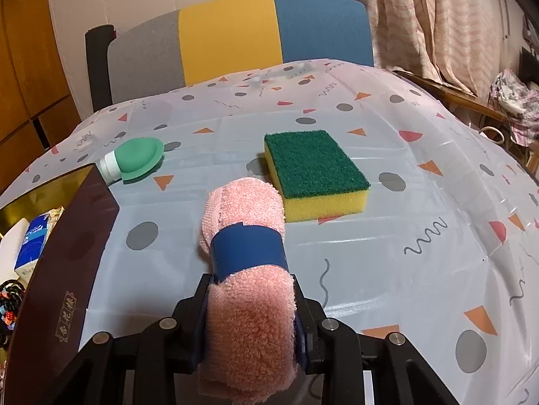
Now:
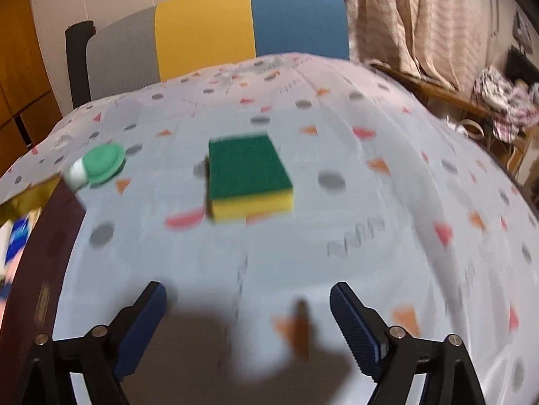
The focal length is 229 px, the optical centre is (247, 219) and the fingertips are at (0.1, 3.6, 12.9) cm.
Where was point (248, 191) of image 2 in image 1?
[324, 189]
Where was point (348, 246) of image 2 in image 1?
[421, 244]
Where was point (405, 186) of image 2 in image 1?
[458, 188]
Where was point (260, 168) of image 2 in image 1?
[330, 165]
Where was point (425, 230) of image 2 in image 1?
[483, 229]
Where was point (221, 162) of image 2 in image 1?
[286, 158]
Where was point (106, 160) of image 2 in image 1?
[143, 154]
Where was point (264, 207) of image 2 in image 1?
[338, 208]
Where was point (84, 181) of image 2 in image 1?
[117, 175]
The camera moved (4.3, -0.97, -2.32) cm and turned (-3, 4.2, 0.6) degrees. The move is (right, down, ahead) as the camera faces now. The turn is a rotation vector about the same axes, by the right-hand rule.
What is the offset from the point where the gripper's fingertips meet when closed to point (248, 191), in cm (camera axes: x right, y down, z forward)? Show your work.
Same point in image 1: (324, 189)
Lens distortion: small
With the camera's turn undone = (324, 189) rotated by (3, -4.2, -0.6) degrees = (306, 177)
Disparity in x = 306 - 248 = 58 px
Pixels from centre = 306 - 247 = 59 px
Depth = (focal length * move right - pixels from centre * move ahead) / disparity = (229 * 4.3 - 59 * (-2.32)) / 58 = (984.7 - (-136.88)) / 58 = 1121.58 / 58 = 19.3 cm
Right of the camera = (x - centre x) * depth / focal length = (248 - 247) * 19.3 / 229 = 0.1 cm
Down from the camera = (y - centre y) * depth / focal length = (191 - 219) * 19.3 / 229 = -2.4 cm
From the fingertips = (right, down, depth) - fingertips = (0.1, -2.4, 19.3) - (0.1, 3.6, 12.9) = (0.0, -6.0, 6.4) cm
Between the fingers? no
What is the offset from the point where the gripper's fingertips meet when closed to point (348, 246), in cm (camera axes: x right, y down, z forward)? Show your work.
Same point in image 1: (421, 244)
Lens distortion: too large to triangulate
Estimated depth: about 17.2 cm
Right of the camera: about 8.2 cm
Down from the camera: about 2.1 cm
From the fingertips = (right, down, depth) - fingertips = (8.2, 2.1, 17.2) - (0.1, 3.6, 12.9) = (8.1, -1.5, 4.3) cm
Between the fingers? no
